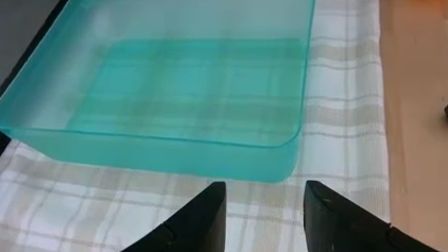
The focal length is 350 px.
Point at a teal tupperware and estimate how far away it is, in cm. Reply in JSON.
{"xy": [158, 85], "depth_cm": 35.7}
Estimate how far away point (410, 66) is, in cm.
31.8
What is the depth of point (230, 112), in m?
0.32
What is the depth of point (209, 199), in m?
0.09
